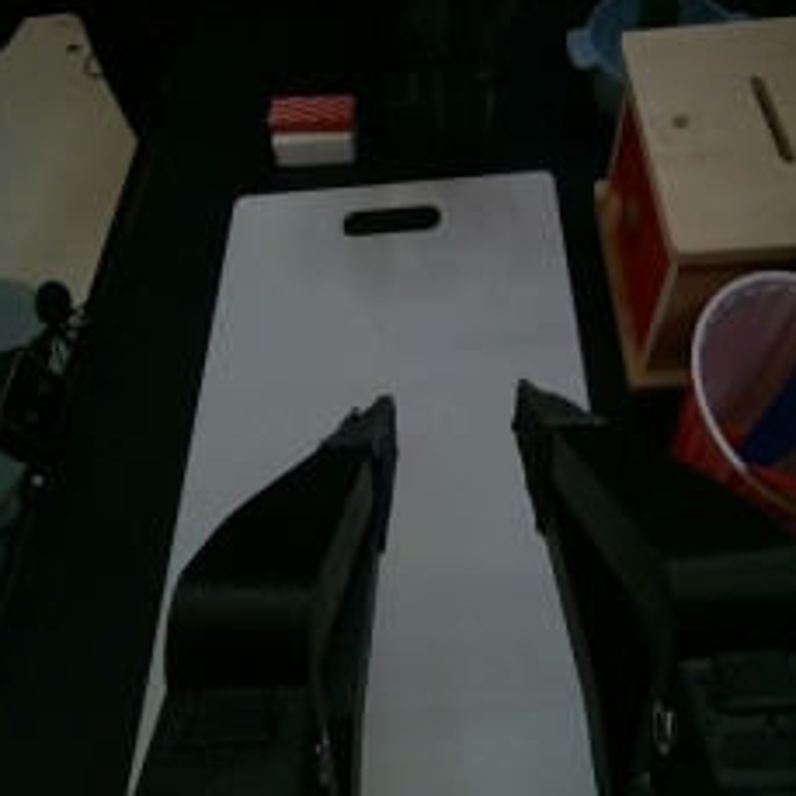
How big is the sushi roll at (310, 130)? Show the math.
Actual size ≈ 7.4 cm
Edge pixels: (269, 130), (352, 130)
Apparent size = 352 − 269 = 83 px
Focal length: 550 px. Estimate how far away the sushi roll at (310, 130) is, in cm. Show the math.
Depth = focal length × actual size ÷ apparent size = 550 × 7.4 ÷ 83 = 49.0 cm
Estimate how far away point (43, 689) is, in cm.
32.1
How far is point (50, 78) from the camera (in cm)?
200.8
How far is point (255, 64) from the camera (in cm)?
57.1
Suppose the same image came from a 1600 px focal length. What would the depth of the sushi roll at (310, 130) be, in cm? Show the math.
Depth = focal length × actual size ÷ apparent size = 1600 × 7.4 ÷ 83 = 142.7 cm
